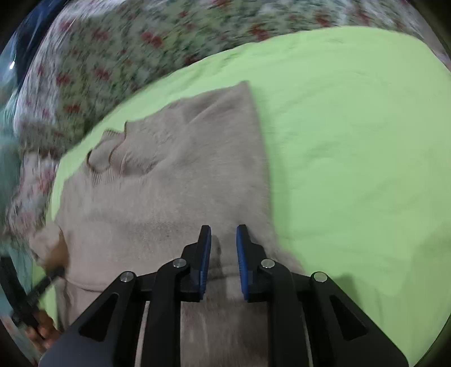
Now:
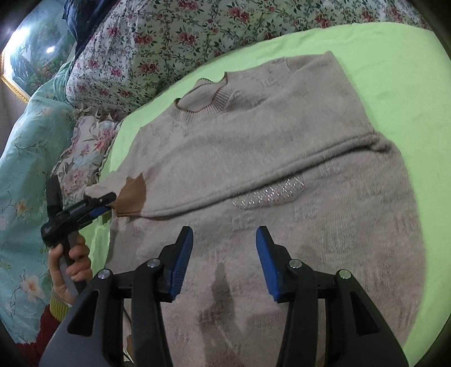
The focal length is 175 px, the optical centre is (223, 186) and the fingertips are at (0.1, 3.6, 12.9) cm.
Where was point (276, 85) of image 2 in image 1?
[170, 141]
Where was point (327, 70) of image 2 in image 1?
[232, 117]
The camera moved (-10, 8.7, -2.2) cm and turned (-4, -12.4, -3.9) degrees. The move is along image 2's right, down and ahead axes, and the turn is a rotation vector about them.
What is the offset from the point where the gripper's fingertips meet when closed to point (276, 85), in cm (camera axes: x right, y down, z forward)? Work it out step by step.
In image 1: (170, 141)
Lens distortion: too large to triangulate
Depth by eye ≈ 22.5 cm
Right of the camera ≈ 8.2 cm
Down from the camera ≈ -15.4 cm
From the fingertips = (right, down, depth) − fingertips = (8.2, -15.4, 22.5) − (0.1, 3.6, 12.9) = (8.1, -19.0, 9.6) cm
Between the fingers? no
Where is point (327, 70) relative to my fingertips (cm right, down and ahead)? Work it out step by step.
In image 1: (232, 117)
Lens distortion: too large to triangulate
Depth by eye ≈ 16.9 cm
Right of the camera ≈ 14.6 cm
Down from the camera ≈ -16.1 cm
From the fingertips = (right, down, depth) − fingertips = (14.6, -16.1, 16.9) − (0.1, 3.6, 12.9) = (14.5, -19.7, 4.0) cm
Between the fingers? no
